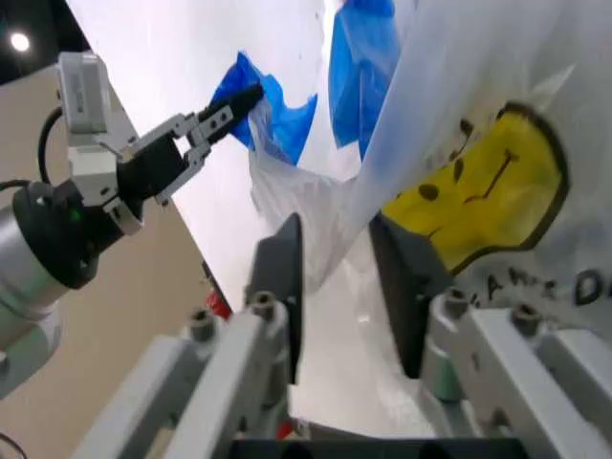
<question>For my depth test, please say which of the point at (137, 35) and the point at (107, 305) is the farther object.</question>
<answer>the point at (107, 305)</answer>
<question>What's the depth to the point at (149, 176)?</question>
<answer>231 millimetres</answer>
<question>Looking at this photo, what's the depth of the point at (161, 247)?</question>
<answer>2076 millimetres</answer>
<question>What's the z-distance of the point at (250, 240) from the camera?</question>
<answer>687 millimetres</answer>
